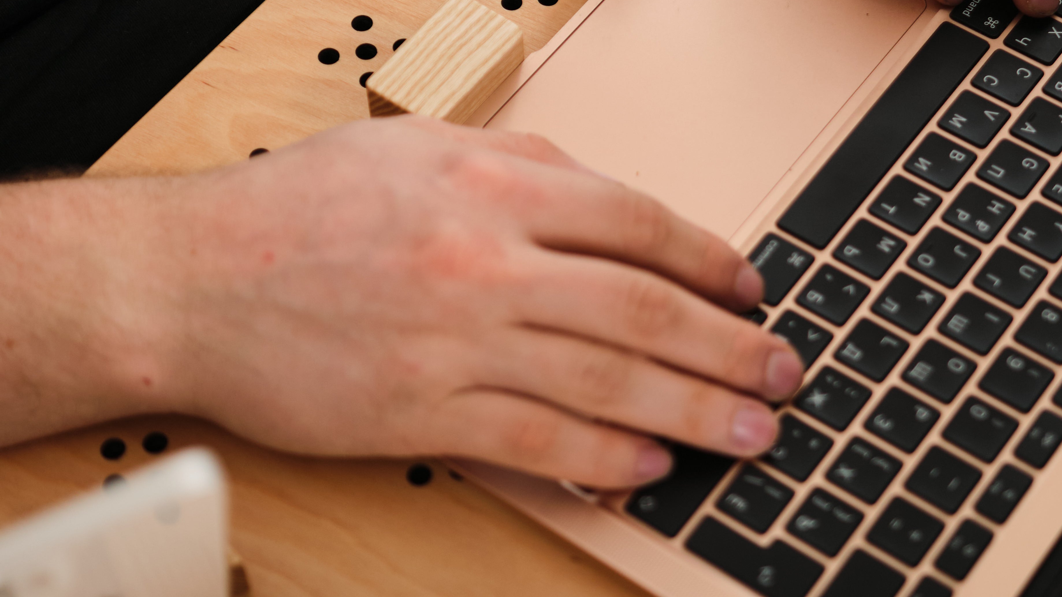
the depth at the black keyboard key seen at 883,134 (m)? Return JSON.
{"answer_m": 0.584}
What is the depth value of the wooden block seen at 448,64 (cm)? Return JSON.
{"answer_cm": 58.2}
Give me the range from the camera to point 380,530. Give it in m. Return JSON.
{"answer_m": 0.542}
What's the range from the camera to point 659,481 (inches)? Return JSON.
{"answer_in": 20.8}
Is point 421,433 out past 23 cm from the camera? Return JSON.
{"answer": true}
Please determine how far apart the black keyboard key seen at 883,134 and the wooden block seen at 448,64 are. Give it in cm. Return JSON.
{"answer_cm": 14.2}
